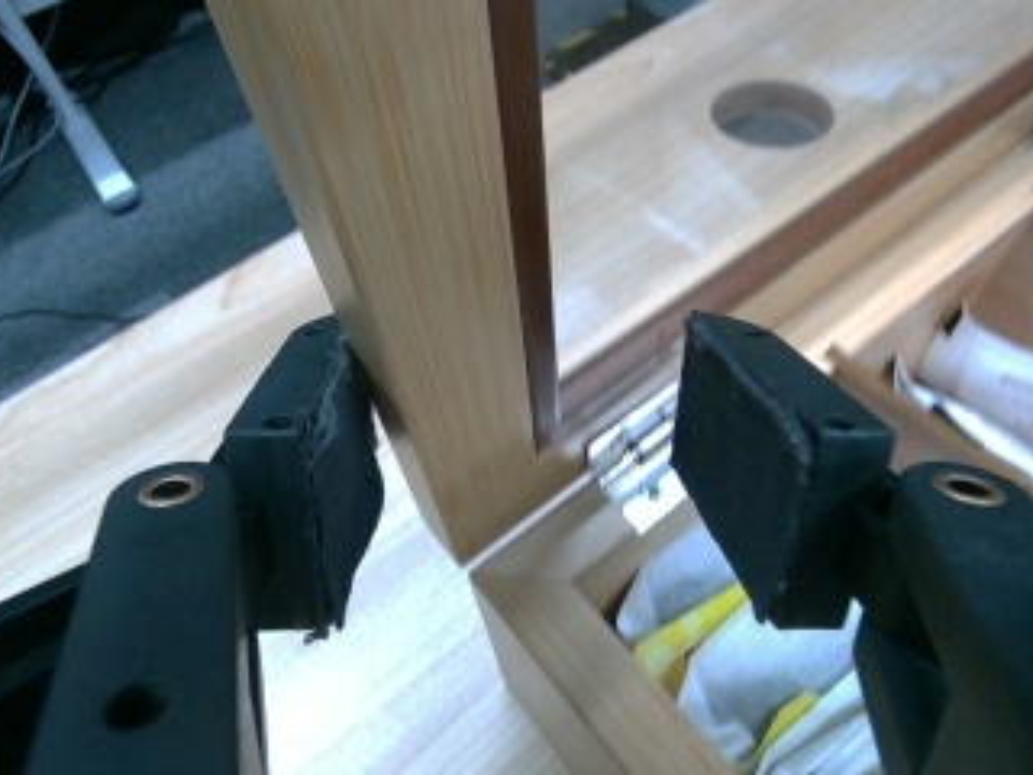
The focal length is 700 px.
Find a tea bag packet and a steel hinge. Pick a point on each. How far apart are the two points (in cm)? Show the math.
Tea bag packet: at (760, 663), depth ≈ 12.9 cm
Steel hinge: at (631, 450), depth ≈ 12.5 cm
Difference across the image ≈ 4.7 cm
Depth difference = 12.9 − 12.5 = 0.4 cm
Straight-line distance = √(difference across the image² + depth difference²) = √(4.7² + 0.4²) = 4.7 cm
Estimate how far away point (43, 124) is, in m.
1.602
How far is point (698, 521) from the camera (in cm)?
13.7
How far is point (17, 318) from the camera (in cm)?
124.9
